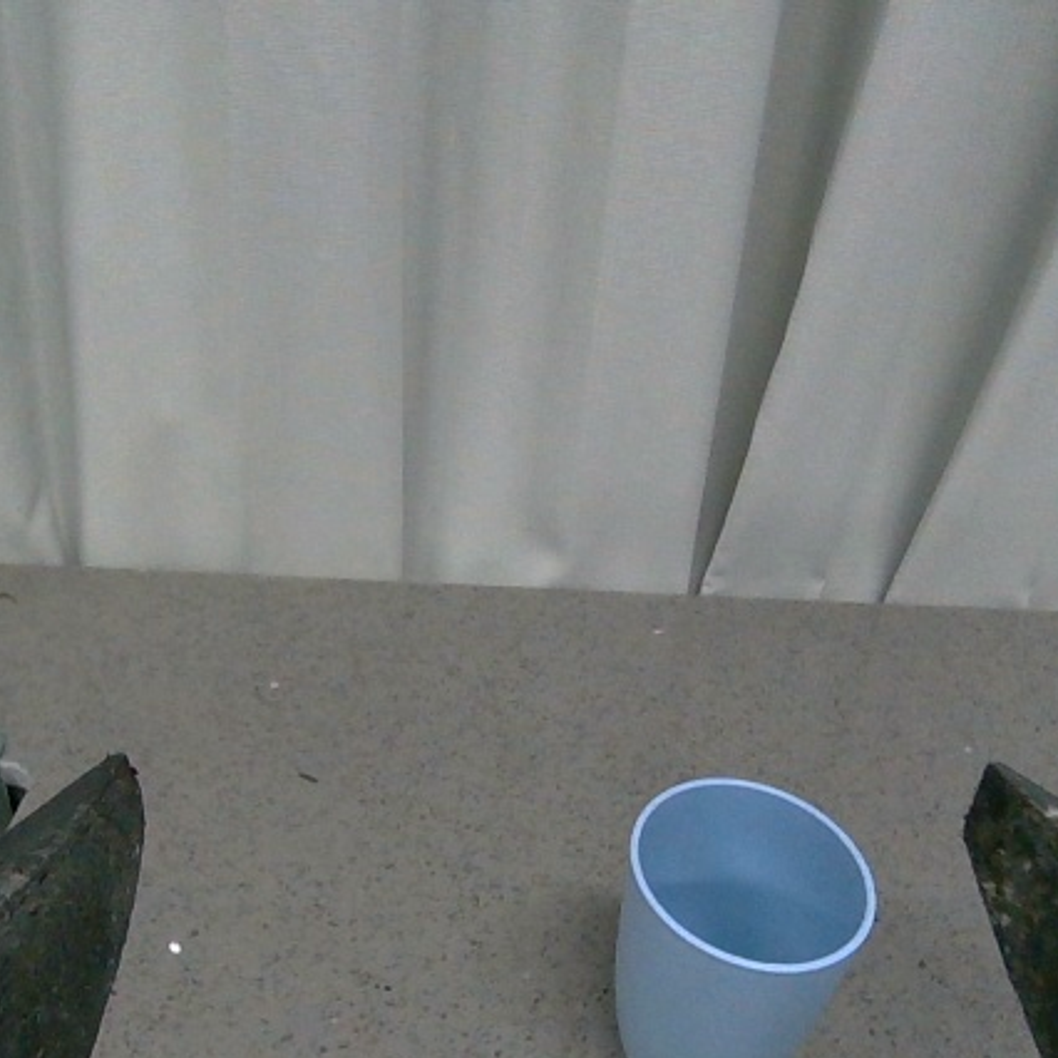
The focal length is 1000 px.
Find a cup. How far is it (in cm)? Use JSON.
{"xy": [751, 895], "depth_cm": 36.7}
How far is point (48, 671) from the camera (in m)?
0.548
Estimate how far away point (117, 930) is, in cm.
9.3
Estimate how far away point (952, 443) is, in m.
0.602
